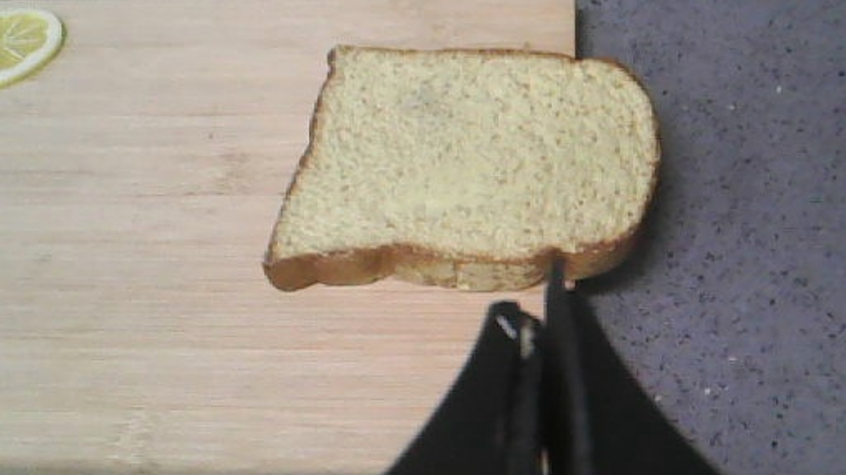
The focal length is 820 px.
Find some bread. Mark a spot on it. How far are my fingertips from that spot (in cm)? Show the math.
Where the fingertips would meet: pixel (546, 361), depth: about 11.7 cm
Bread: pixel (457, 168), depth: about 31.7 cm
Forward = object depth - fingertip depth = 31.7 - 11.7 = 20.0 cm
Right of the fingertips: about -2.9 cm
Down from the fingertips: about -2.0 cm
Straight-line distance = sqrt(forward^2 + right^2 + down^2) = sqrt(20.0^2 + (-2.9)^2 + (-2.0)^2) = 20.3 cm
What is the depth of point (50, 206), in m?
0.337
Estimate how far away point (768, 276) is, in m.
0.313
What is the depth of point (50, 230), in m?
0.329
